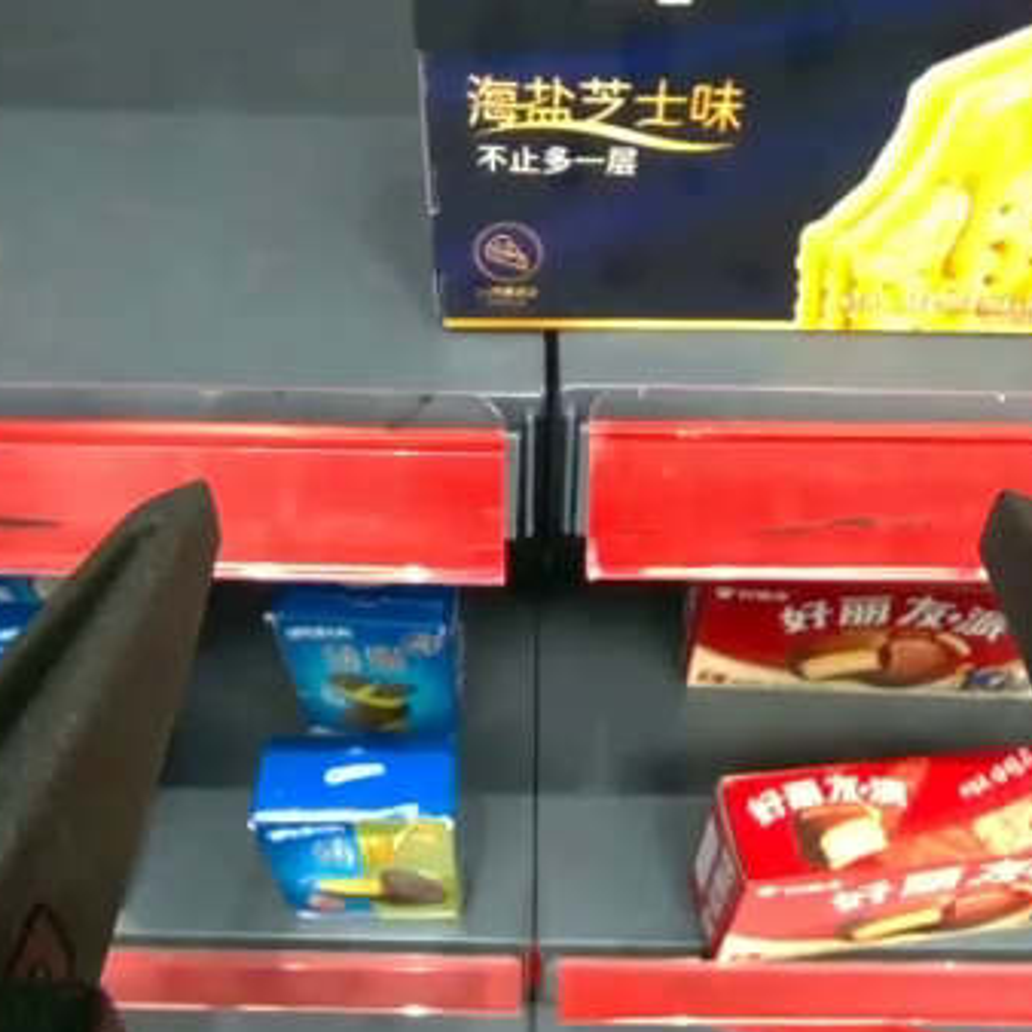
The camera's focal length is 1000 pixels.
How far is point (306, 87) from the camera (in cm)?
33.9
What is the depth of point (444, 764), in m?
0.48
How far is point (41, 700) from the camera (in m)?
0.09
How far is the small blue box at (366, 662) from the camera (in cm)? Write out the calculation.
Actual size ≈ 9.9 cm
Edge pixels: (285, 662), (459, 662)
Apparent size = 459 − 285 = 174 px
Distance = focal length × actual size / apparent size = 1000 × 9.9 / 174 = 56.9 cm
